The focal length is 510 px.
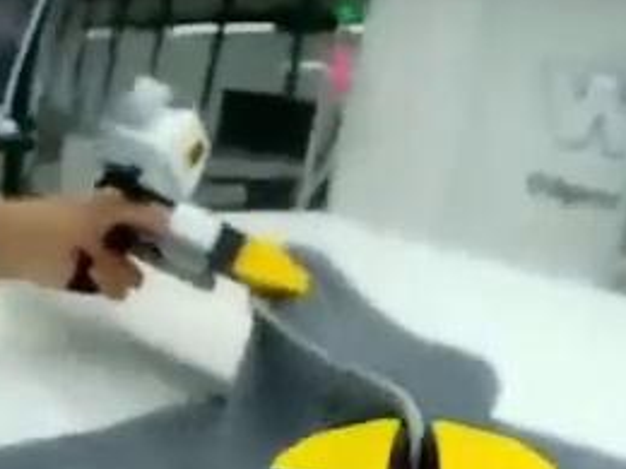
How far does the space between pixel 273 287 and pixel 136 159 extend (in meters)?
0.131

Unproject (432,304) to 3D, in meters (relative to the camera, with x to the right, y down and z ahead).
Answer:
(0.154, 0.093, 0.654)

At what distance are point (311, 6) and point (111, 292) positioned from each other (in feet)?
12.385

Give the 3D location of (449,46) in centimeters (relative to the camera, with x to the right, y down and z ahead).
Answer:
(70.1, -98.9, 250.2)

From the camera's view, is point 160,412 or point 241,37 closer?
point 160,412

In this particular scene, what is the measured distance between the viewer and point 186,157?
1.195ft

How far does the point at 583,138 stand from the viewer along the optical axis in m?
2.291

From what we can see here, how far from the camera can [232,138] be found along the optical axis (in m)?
3.597

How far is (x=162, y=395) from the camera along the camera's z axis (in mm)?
337

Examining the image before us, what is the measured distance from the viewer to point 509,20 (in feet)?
7.922

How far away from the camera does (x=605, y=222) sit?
2.260 m

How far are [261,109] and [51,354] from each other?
328.0 centimetres

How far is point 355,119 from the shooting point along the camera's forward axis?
2.782 meters

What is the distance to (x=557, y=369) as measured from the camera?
1.566 ft

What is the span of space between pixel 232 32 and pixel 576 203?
3.129m

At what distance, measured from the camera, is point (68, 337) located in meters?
0.382

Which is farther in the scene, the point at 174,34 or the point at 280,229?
the point at 174,34

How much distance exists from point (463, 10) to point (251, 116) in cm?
166.9

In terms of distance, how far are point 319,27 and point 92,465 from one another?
381.0cm

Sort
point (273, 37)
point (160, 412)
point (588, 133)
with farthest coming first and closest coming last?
point (273, 37) → point (588, 133) → point (160, 412)

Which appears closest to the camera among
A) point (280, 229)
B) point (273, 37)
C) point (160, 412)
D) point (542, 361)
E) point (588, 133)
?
point (160, 412)

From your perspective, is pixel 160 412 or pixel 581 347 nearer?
pixel 160 412

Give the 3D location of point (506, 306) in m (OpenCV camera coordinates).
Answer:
(0.272, 0.107, 0.687)
